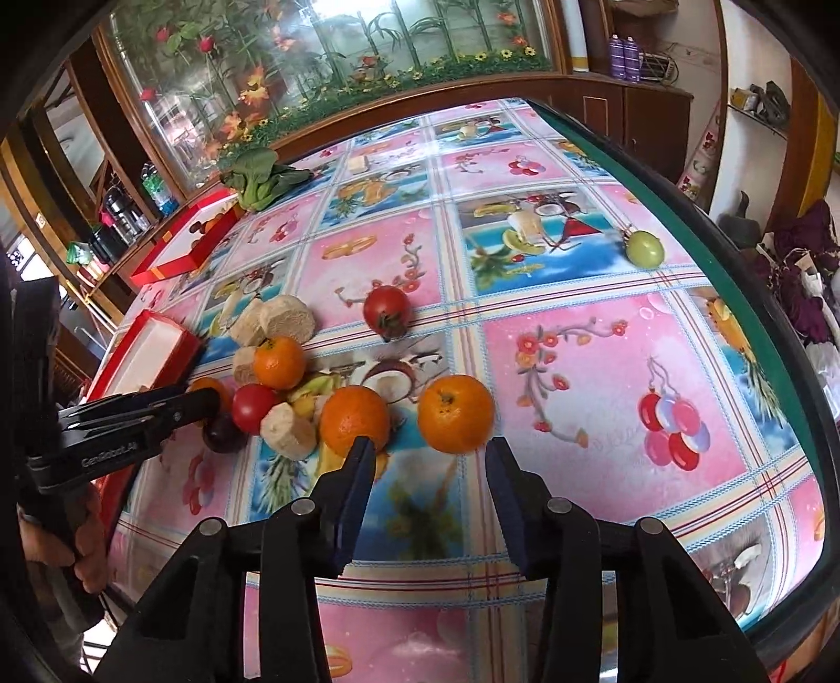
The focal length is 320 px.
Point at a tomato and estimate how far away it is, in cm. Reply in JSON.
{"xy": [386, 309], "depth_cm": 18.1}
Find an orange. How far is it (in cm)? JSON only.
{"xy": [456, 411], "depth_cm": 13.0}
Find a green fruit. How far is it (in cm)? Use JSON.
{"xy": [643, 247], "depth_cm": 16.8}
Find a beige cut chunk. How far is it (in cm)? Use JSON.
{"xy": [284, 430], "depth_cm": 14.7}
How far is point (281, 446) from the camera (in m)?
0.148
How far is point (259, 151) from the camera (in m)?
0.373
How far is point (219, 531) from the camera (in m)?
0.061
